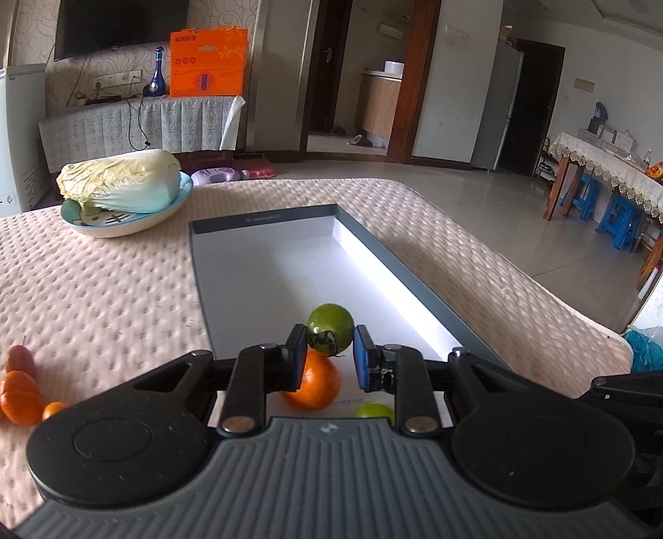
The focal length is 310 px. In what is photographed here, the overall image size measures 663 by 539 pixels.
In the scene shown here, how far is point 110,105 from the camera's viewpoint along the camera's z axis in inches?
46.61

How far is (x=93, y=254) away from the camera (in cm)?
28.3

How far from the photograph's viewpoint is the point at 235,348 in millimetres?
221

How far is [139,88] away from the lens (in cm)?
145.0

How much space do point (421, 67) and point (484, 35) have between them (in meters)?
0.84

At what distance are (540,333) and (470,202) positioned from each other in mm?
2125

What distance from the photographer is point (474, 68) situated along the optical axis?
7.263 ft

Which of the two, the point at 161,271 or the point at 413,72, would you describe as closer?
the point at 161,271

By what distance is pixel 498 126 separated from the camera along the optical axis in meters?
2.77

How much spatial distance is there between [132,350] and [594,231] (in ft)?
11.56

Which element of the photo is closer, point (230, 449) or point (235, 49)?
point (230, 449)

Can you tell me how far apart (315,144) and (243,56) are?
1.40 metres

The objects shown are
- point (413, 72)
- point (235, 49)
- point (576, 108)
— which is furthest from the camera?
point (576, 108)

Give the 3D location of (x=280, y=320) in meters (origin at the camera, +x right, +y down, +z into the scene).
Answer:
(-0.041, 0.050, 0.251)

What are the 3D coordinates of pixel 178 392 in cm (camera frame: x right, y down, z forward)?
(-4.0, 3.4, 6.8)

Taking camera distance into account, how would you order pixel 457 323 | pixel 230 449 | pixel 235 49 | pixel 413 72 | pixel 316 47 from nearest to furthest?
pixel 230 449 < pixel 457 323 < pixel 235 49 < pixel 316 47 < pixel 413 72

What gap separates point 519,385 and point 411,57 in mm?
2778

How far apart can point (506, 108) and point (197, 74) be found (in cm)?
301.6

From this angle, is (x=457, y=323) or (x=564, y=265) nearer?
(x=457, y=323)

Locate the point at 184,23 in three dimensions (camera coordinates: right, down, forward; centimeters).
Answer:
(-87.7, -141.7, 128.4)

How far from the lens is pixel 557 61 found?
8.529ft

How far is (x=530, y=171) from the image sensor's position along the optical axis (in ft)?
11.29

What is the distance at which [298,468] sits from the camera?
4.6cm
